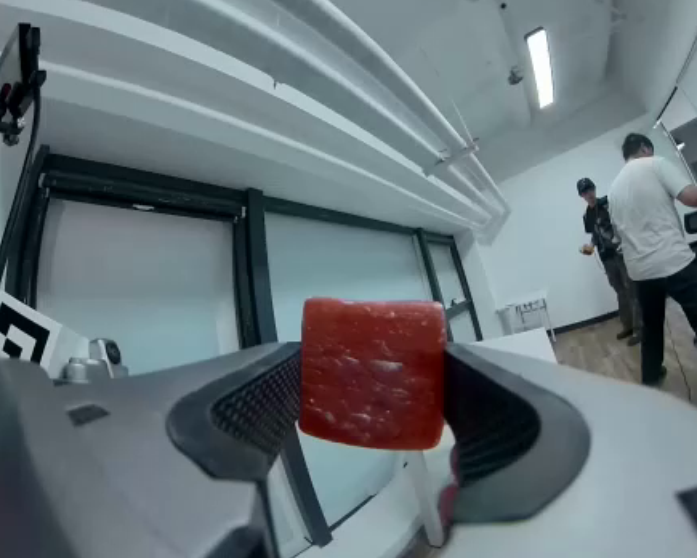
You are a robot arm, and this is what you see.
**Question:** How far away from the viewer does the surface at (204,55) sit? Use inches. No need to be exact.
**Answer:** 23

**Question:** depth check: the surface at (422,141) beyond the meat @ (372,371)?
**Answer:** yes

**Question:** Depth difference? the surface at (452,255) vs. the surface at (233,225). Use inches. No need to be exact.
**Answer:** 73

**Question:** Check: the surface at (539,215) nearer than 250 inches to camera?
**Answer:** yes

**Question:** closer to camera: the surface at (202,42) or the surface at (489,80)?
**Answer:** surface at (202,42)

